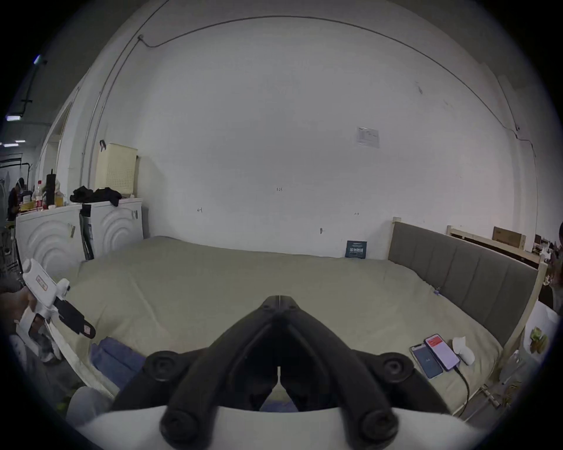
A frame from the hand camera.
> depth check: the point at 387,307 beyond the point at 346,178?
no
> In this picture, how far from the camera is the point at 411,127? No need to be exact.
~104 cm
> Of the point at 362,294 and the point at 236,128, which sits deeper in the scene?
the point at 236,128
